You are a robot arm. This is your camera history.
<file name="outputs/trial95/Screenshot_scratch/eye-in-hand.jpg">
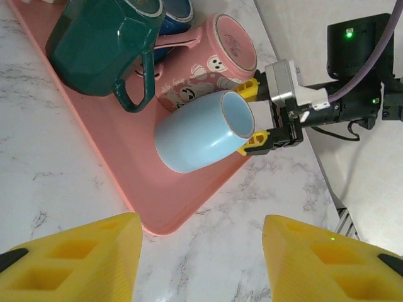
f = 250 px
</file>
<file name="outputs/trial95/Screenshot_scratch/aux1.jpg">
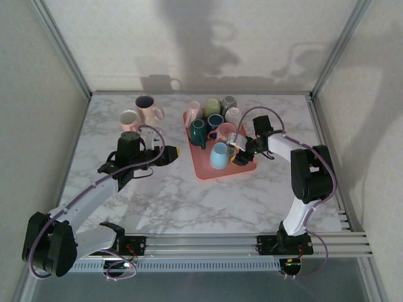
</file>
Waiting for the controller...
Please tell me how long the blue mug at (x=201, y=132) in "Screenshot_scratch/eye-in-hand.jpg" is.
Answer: 0.122m.
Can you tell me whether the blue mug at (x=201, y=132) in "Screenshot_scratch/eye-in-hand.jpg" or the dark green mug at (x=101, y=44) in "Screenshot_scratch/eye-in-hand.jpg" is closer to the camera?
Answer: The dark green mug.
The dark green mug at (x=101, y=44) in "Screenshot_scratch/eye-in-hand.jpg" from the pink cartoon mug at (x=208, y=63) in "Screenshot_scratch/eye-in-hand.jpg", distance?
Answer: 0.109m.
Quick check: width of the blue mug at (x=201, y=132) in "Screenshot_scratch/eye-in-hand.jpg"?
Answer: 0.075m.
